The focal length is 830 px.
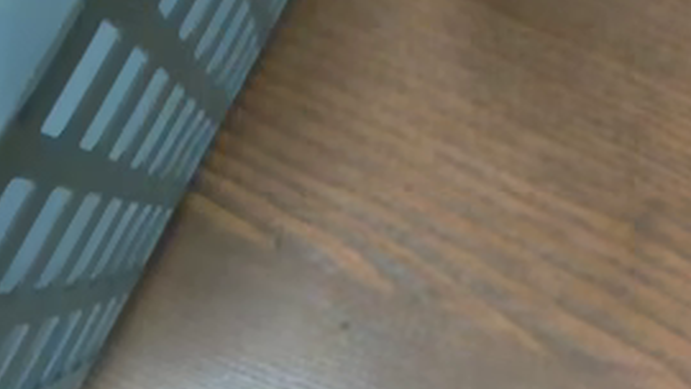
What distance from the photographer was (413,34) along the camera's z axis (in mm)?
392

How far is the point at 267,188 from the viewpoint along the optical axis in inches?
15.29

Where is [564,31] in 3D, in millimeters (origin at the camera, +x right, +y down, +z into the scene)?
(105, -78, 387)

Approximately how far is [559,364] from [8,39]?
0.29 meters

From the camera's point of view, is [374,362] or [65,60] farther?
[374,362]

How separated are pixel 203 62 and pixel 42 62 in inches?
5.00

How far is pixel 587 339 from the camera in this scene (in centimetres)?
37.2

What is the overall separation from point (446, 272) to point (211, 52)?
16.1 cm

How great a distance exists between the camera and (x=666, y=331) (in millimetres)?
370

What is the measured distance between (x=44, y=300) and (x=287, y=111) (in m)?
0.18

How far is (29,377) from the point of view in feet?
0.89

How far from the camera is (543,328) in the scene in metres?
0.37

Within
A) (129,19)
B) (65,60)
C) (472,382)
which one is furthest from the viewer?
(472,382)

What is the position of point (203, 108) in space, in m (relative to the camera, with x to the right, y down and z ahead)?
(-0.049, -0.031, 0.309)

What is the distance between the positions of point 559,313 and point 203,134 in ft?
0.57

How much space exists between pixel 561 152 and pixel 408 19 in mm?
96

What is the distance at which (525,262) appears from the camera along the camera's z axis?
0.38 meters

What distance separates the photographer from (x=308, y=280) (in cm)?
38.3

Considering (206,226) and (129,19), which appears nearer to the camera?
(129,19)

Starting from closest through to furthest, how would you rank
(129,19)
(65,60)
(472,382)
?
(65,60) < (129,19) < (472,382)

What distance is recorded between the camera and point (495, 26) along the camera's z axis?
38.9cm

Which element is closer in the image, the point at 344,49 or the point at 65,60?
the point at 65,60

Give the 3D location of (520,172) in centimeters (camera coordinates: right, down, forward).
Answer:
(8.2, -1.0, 38.2)
